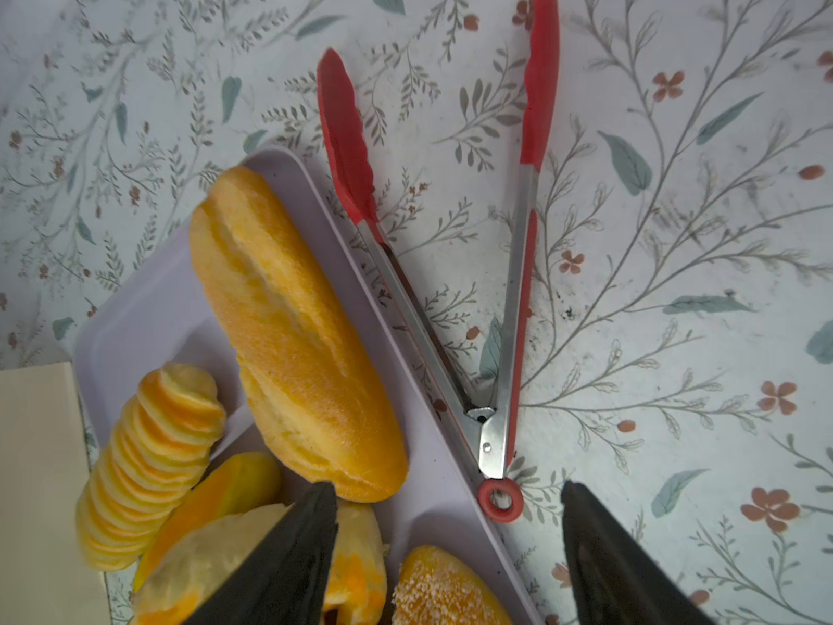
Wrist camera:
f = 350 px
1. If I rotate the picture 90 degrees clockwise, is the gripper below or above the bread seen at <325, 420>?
Below
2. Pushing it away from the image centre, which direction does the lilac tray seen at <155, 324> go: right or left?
Left
